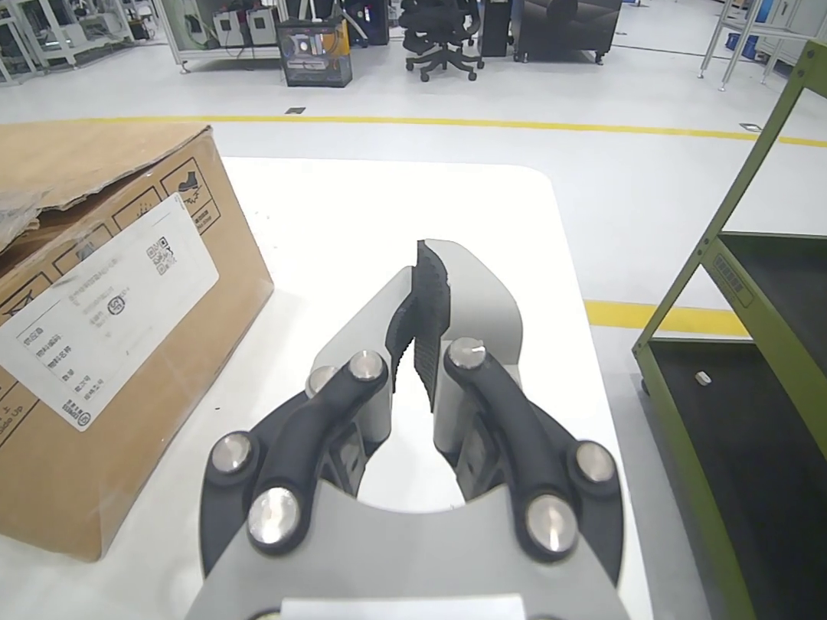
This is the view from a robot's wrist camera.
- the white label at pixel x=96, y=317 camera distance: 19.0 cm
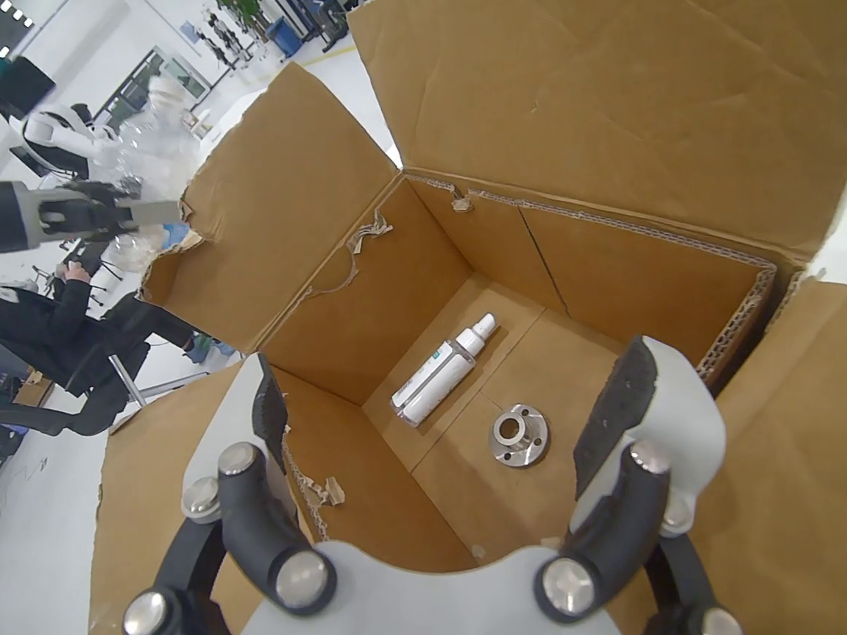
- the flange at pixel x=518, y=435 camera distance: 29.1 cm
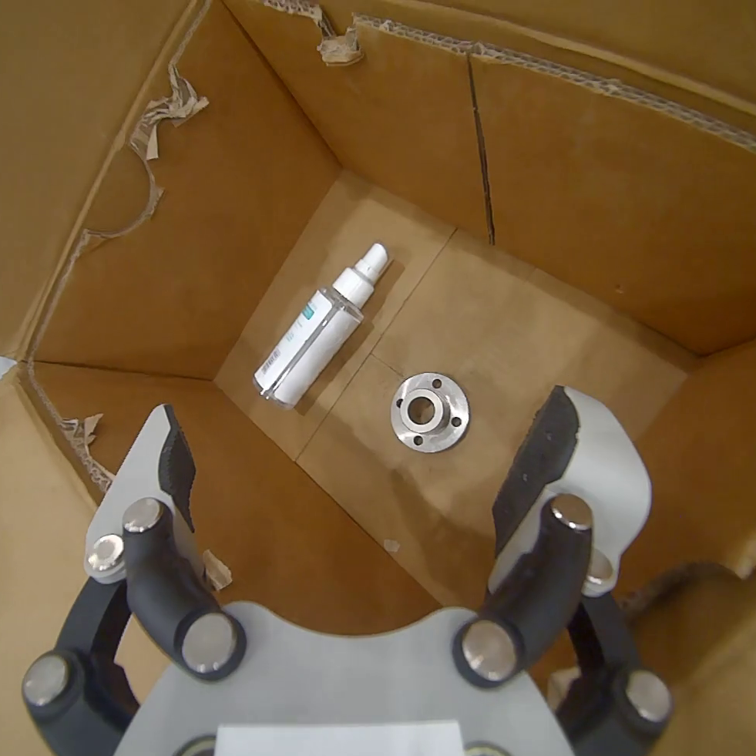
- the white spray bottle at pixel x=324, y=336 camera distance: 26.1 cm
